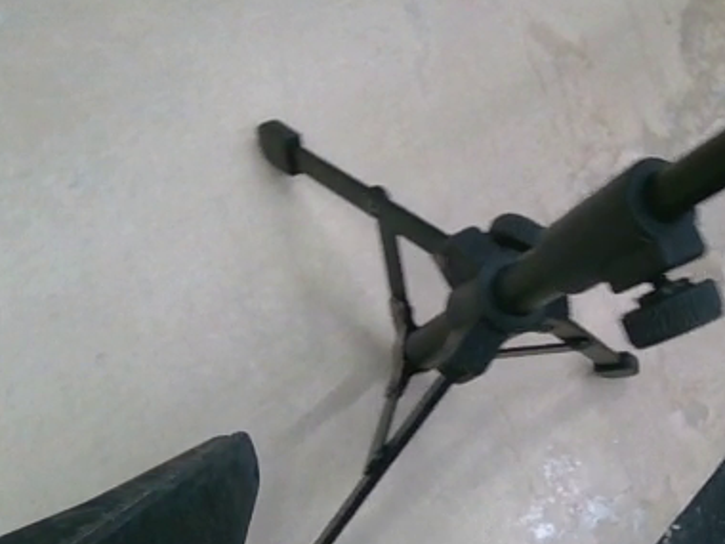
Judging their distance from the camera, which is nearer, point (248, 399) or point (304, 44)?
point (248, 399)

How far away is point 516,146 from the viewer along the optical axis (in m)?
0.353

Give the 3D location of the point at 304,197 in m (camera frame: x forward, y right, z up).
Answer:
(0.317, -0.020, 0.027)

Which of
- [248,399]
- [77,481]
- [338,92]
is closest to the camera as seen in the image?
[77,481]

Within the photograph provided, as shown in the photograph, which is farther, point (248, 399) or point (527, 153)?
point (527, 153)

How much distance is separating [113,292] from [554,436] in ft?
0.547

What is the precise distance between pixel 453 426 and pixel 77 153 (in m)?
0.158

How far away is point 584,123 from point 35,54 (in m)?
0.217

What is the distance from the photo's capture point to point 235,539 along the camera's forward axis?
5.61 inches

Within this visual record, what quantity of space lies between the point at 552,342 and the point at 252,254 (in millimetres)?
121

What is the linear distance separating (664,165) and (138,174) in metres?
0.197

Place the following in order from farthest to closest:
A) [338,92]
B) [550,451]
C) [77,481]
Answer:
[338,92] → [550,451] → [77,481]

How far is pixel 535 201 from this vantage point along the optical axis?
0.347 meters

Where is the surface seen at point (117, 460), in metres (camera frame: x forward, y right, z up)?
(0.272, -0.074, -0.059)

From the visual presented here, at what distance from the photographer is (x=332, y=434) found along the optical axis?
29.3cm

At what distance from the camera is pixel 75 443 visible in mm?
270

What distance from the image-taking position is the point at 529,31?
37.5cm

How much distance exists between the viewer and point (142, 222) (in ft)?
0.976

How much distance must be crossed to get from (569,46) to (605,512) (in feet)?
0.696

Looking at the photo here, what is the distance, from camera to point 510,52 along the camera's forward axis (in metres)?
0.367

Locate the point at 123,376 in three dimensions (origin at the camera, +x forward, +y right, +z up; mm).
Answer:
(280, -74, -34)

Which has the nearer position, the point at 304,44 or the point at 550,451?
the point at 550,451

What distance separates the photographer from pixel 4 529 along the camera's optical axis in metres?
0.258
